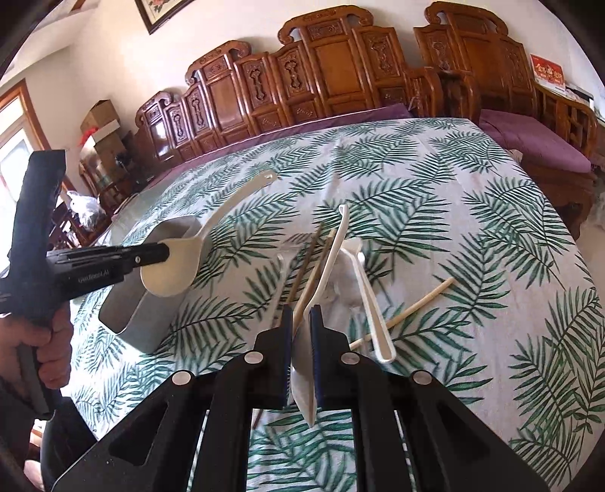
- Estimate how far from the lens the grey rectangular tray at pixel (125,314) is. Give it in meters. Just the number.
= 0.283
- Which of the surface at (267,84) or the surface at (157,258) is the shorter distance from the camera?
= surface at (157,258)
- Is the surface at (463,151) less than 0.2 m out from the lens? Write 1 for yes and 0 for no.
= 0
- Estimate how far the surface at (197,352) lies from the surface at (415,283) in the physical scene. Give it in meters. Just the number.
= 0.231
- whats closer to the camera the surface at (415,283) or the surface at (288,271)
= surface at (415,283)
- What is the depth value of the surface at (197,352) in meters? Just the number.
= 0.217
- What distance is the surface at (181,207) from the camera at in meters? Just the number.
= 0.518
